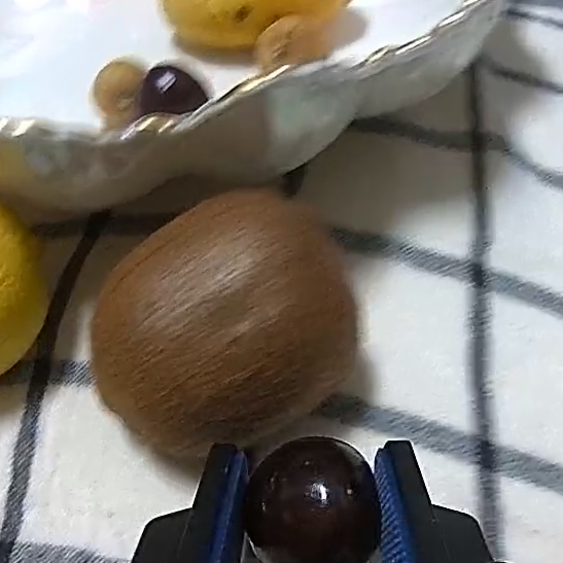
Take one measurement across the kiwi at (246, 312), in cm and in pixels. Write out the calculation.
True size ~ 6.0 cm
Endpoints: (97, 387), (343, 264)
Size in the image = sqrt((343 - 97)**2 + (387 - 264)**2) = 275 px
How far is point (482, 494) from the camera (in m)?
0.142
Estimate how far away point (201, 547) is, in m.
0.083
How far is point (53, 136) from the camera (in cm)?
12.7
